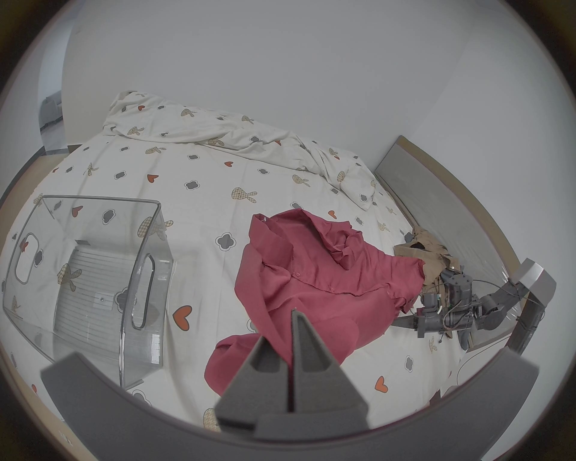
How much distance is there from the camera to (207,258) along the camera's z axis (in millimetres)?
303

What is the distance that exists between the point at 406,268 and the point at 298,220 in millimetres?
443

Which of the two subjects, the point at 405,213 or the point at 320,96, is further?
the point at 405,213

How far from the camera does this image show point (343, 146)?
1.053 metres

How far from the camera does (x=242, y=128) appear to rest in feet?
2.069

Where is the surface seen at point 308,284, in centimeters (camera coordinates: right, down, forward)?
(4.3, 11.2, 32.0)

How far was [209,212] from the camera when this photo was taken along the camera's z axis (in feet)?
1.246

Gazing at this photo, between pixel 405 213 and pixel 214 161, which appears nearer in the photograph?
pixel 214 161

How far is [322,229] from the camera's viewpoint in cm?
40.4

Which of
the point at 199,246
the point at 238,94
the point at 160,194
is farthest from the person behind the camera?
the point at 238,94

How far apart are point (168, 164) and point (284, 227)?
0.462m

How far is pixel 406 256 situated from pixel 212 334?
2.187 ft

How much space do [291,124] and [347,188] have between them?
23.31 inches

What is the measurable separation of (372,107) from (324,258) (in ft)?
3.764

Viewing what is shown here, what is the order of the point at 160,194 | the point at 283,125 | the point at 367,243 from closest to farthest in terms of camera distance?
1. the point at 160,194
2. the point at 367,243
3. the point at 283,125

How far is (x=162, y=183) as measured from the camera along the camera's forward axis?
37.7cm

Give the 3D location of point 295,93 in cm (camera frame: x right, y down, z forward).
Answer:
(4.4, -83.6, 74.8)

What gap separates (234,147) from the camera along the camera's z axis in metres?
0.593

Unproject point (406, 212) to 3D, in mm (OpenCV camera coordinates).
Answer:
(834, -133, 926)

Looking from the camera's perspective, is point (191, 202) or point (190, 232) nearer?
point (190, 232)

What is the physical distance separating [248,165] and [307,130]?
0.612 m

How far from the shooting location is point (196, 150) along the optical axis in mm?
538

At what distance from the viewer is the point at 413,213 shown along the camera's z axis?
2.895 feet
